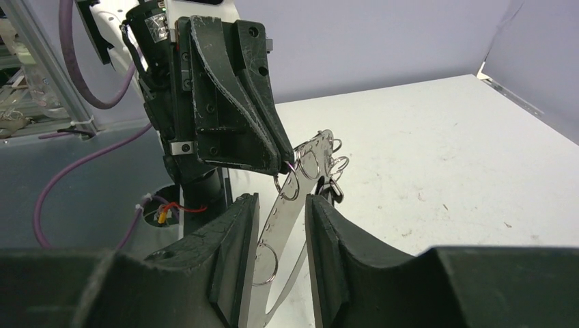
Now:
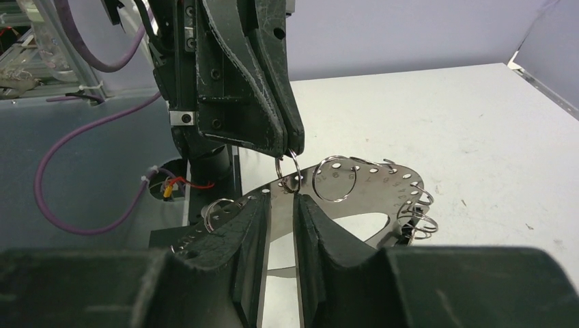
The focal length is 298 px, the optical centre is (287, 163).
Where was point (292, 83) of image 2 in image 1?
[277, 109]
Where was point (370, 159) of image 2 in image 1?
[355, 172]
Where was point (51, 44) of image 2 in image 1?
[42, 83]
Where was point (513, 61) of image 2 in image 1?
[481, 71]
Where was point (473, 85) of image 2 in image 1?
[446, 96]
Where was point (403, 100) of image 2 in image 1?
[382, 114]
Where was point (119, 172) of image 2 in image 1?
[113, 202]
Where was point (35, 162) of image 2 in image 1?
[29, 198]
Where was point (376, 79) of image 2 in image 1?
[356, 97]
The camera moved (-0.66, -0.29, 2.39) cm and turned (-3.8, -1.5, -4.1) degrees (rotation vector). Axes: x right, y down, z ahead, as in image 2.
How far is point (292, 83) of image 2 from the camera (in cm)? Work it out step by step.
In image 1: (277, 109)
Lens distortion: small
Without the rotation = (277, 109) rotated by (3.8, 1.5, 4.1) degrees = (289, 88)
Parallax in y = 88 - 83 = 5 px, too small to triangulate
Depth by eye ~ 69.9 cm
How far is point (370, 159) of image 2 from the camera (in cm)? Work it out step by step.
In image 1: (355, 172)
Lens distortion: small
Without the rotation = (355, 172) rotated by (3.8, 1.5, 4.1) degrees = (363, 157)
Parallax in x = 363 - 370 = -7 px, too small to triangulate
Depth by eye ~ 52.9 cm
